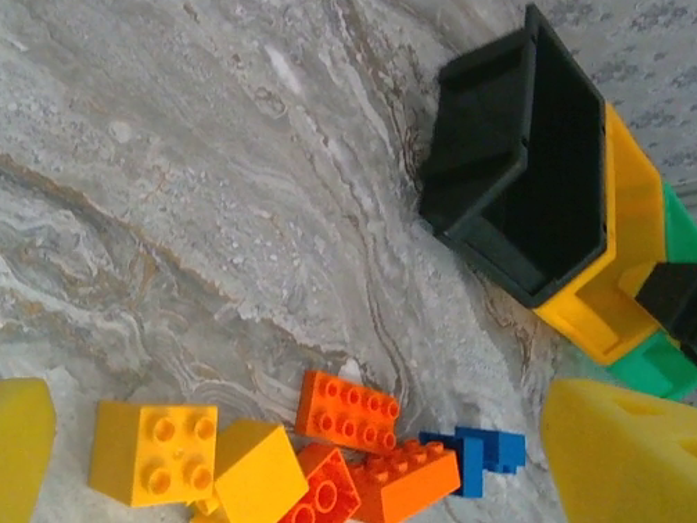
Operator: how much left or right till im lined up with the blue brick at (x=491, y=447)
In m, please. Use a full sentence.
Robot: The sideways correction needed to align the end effector with the blue brick at (x=491, y=447) is 0.120 m right.
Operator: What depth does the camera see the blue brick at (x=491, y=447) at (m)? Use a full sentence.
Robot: The estimated depth of the blue brick at (x=491, y=447) from the camera is 0.330 m.
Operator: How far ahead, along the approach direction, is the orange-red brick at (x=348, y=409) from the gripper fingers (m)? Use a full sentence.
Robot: The approach depth from the fingertips to the orange-red brick at (x=348, y=409) is about 0.141 m.
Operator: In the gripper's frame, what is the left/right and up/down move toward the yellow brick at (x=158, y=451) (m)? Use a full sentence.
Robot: The gripper is lined up with the yellow brick at (x=158, y=451) once it moves 0.047 m left and 0.086 m down.
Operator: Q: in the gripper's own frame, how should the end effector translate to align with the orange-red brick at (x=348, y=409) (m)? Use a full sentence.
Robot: To point right at the orange-red brick at (x=348, y=409), I need to shift 0.028 m right and 0.147 m down.
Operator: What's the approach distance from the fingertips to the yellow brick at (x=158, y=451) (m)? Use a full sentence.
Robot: Moving straight along its axis, the tool tip reaches the level of the yellow brick at (x=158, y=451) after 0.062 m.
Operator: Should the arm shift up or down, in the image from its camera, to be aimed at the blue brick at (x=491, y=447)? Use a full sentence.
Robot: To point right at the blue brick at (x=491, y=447), the image-frame shift for the gripper is down.
